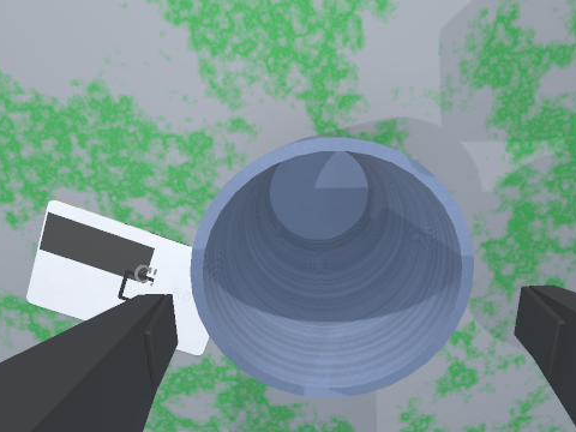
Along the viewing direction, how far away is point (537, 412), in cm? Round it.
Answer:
23cm
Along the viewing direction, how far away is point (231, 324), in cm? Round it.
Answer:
12cm
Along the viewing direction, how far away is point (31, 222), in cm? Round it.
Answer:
20cm
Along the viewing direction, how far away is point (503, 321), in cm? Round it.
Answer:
21cm
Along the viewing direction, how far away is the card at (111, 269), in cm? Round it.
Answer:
21cm
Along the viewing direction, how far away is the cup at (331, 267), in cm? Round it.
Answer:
17cm
